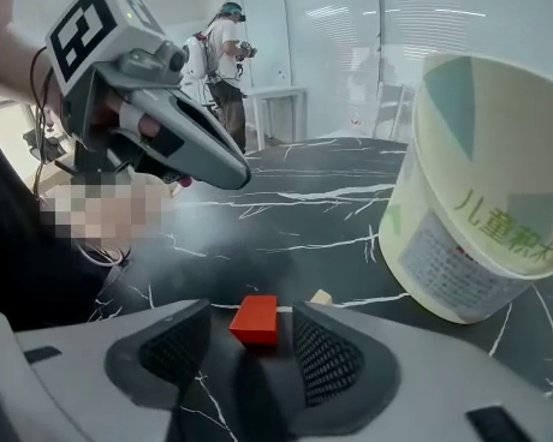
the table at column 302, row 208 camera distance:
25.9 cm
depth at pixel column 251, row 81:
238.8 cm
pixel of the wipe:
not visible
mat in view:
no
